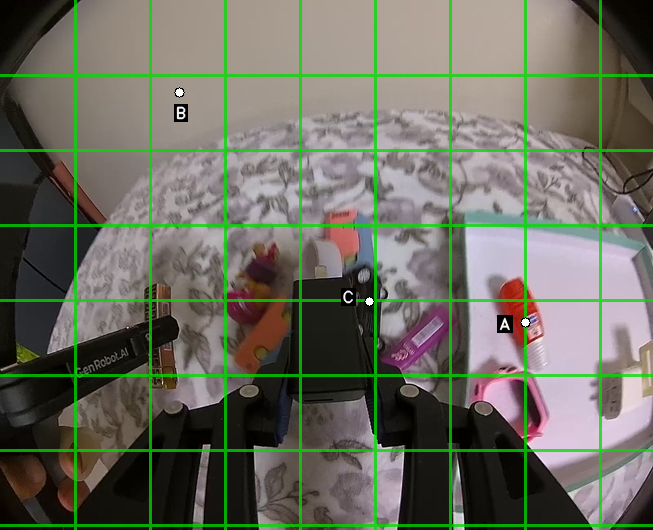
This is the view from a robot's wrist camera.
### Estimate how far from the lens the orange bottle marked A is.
13.8 cm.

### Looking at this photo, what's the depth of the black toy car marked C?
17.8 cm.

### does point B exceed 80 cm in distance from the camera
No.

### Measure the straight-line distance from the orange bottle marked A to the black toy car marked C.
12.1 cm.

